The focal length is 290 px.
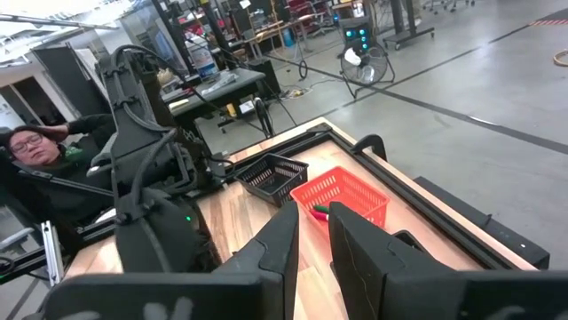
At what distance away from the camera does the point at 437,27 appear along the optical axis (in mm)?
4795

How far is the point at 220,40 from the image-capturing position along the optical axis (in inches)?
58.70

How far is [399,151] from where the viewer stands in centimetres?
218.6

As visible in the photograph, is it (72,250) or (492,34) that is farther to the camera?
(492,34)

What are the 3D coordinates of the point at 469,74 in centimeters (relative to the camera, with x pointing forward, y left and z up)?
(291.9, -189.0, 89.0)

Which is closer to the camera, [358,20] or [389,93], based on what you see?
[389,93]

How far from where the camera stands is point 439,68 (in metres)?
3.317

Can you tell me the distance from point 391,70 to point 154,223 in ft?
12.224

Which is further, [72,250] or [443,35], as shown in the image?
[443,35]

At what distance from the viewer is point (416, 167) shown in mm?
1954

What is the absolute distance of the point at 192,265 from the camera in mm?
269

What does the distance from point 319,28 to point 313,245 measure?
575.9 cm

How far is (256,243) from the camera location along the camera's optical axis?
73 mm

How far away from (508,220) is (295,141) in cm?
125.0

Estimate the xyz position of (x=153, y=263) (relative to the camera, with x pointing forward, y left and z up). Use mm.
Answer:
(236, 107, -84)

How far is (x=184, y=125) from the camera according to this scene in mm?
1146

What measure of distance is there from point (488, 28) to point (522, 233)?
3746mm

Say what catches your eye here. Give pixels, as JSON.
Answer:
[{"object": "person", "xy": [36, 146]}]
